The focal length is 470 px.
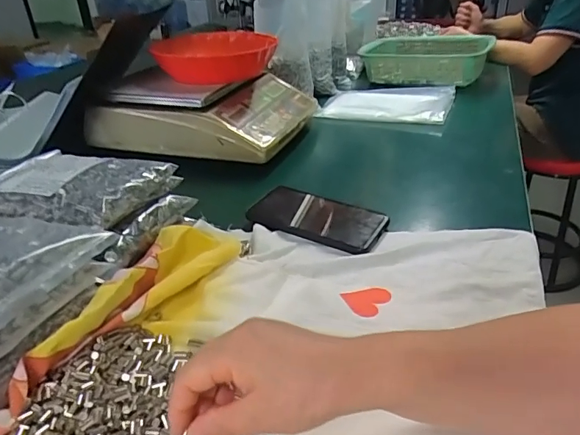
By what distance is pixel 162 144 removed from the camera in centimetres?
74.4

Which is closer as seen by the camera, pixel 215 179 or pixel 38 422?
pixel 38 422

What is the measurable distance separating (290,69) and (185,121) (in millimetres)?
307

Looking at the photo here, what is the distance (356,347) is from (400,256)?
0.226 metres

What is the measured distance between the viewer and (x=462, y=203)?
23.11 inches

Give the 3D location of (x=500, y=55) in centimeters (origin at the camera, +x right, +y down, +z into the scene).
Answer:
(52.7, -40.5, 113.6)

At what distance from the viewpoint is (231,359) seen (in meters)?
0.274

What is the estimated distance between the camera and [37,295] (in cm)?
35.6

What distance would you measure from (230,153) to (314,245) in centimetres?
25.5

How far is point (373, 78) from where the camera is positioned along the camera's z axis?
3.688 ft

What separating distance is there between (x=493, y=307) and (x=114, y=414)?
32.6cm

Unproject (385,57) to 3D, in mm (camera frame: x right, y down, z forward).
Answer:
(224, -374, 1079)

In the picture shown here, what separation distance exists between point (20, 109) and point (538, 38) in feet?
3.751

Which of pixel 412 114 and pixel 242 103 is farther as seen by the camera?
pixel 412 114

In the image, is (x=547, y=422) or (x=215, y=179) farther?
(x=215, y=179)

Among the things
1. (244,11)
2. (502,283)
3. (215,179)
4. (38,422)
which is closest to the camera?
(38,422)

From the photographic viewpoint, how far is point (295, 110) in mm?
830

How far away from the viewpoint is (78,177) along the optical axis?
47.5 cm

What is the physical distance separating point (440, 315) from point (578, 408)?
15.3cm

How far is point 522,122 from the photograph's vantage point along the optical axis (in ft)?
4.345

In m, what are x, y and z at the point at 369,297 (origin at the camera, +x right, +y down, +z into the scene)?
(0.076, 0.076, 0.441)

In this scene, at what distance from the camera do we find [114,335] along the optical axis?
1.355 ft

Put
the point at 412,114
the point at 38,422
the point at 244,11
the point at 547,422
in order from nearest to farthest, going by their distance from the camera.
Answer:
the point at 547,422
the point at 38,422
the point at 412,114
the point at 244,11
